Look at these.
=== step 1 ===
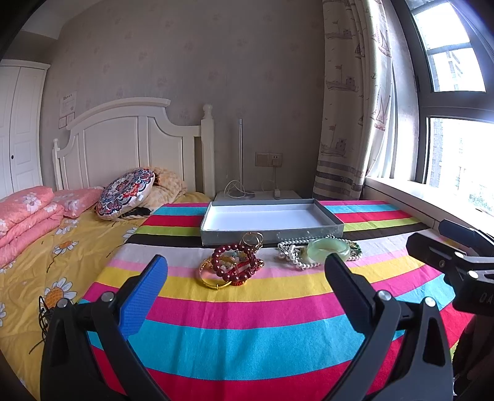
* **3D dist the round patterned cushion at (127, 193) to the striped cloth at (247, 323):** 82.8 cm
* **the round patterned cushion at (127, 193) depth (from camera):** 77.0 cm
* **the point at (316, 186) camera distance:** 100.2 cm
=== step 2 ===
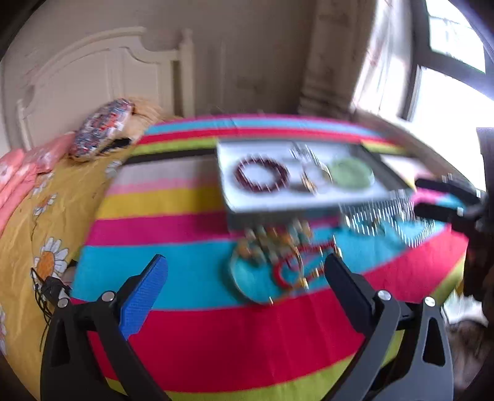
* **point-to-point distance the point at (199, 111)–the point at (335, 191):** 104.9 cm
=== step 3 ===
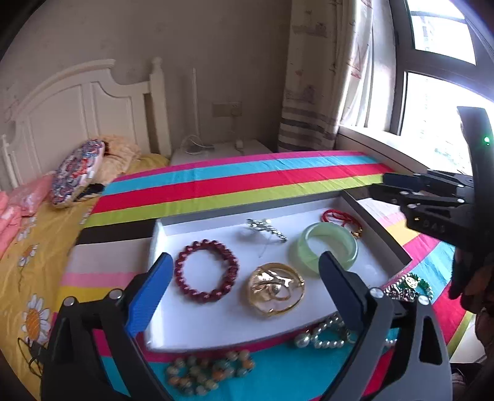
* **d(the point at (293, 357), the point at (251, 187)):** 29.4 cm
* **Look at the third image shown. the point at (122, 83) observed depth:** 73.1 cm
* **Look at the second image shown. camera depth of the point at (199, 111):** 104.7 cm
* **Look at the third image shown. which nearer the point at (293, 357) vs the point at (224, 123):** the point at (293, 357)
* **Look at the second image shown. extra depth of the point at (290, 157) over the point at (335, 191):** 6.8 cm
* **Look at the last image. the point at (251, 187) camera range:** 36.5 cm
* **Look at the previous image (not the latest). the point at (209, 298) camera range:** 13.8 cm
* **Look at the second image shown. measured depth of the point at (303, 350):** 10.6 cm
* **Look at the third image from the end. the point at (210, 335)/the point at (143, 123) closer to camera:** the point at (210, 335)
